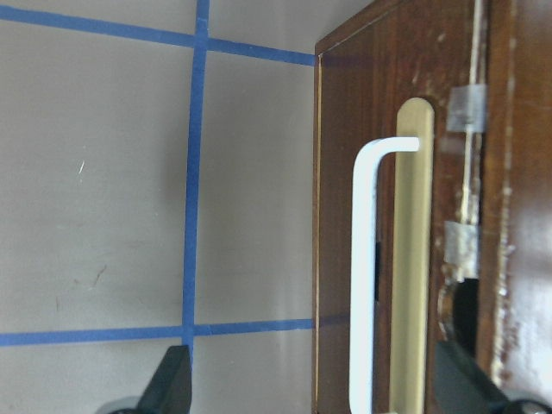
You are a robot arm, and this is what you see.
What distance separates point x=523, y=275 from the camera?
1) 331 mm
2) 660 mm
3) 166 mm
3
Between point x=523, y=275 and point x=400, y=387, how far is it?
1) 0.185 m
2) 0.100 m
2
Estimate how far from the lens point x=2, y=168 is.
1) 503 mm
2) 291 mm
2
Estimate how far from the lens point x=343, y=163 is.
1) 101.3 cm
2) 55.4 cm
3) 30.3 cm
3
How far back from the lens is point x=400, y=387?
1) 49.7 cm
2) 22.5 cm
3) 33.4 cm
2
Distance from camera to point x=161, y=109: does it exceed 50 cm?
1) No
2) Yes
1
